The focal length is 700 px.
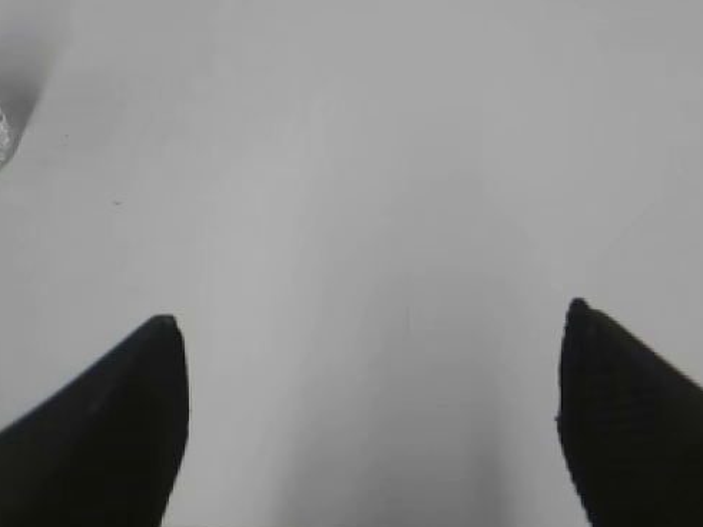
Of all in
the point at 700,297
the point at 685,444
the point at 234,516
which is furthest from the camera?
the point at 700,297

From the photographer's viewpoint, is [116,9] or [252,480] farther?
[116,9]

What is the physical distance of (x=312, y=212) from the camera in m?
0.40

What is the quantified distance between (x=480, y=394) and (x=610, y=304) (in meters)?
0.09

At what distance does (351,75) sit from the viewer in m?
0.46

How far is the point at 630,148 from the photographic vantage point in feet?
1.43

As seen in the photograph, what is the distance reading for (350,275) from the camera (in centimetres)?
38.1

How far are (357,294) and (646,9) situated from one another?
324 mm

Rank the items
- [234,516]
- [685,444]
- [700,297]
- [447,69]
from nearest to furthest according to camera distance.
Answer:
[685,444]
[234,516]
[700,297]
[447,69]

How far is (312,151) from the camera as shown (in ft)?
1.39

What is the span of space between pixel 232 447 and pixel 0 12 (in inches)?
13.24

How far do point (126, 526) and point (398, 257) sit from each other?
298 mm

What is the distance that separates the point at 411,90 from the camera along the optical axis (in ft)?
1.48

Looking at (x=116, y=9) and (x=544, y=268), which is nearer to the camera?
(x=544, y=268)

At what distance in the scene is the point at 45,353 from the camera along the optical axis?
0.35 meters

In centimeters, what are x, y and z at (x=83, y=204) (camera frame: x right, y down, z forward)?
(-14.8, -3.3, 39.7)

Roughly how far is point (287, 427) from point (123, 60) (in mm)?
263

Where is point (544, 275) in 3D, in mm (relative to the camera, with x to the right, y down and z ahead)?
(107, 7, 386)

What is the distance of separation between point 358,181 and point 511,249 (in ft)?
0.32

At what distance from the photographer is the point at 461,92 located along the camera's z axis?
453 mm

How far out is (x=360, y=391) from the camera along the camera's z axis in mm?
350

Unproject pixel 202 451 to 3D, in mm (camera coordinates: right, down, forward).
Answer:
(-68, 86, 333)

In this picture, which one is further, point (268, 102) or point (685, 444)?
point (268, 102)
